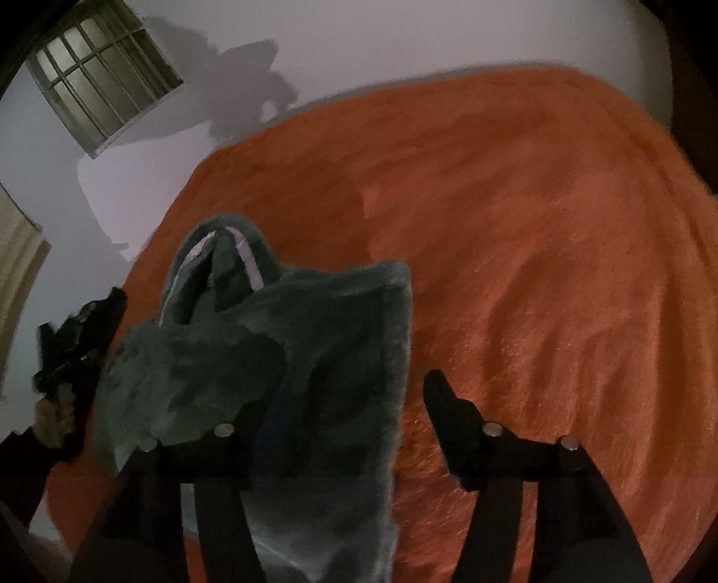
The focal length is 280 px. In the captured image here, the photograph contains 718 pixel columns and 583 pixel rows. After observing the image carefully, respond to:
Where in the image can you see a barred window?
[103, 80]

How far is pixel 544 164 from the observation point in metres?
0.285

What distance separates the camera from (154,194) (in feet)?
2.618

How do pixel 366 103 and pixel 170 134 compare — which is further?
pixel 170 134

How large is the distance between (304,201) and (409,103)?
33.7 centimetres

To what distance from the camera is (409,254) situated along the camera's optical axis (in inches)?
11.77

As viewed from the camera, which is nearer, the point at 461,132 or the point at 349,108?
the point at 461,132

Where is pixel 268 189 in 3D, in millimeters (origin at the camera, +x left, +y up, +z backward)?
(188, 236, -525)

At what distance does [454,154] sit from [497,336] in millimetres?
290

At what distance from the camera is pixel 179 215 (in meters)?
0.749

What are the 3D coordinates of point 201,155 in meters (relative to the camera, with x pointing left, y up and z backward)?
(0.666, 0.622, -0.915)

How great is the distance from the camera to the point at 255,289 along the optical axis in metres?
0.305

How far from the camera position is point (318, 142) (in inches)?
21.40

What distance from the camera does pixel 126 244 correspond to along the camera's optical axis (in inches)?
29.41

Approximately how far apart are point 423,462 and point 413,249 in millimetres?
219

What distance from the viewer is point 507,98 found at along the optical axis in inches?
14.69

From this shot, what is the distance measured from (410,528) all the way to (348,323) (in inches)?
6.61

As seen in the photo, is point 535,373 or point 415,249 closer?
point 535,373

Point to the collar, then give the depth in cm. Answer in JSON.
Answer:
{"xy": [215, 250], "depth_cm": 36.7}

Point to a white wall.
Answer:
(359,40)
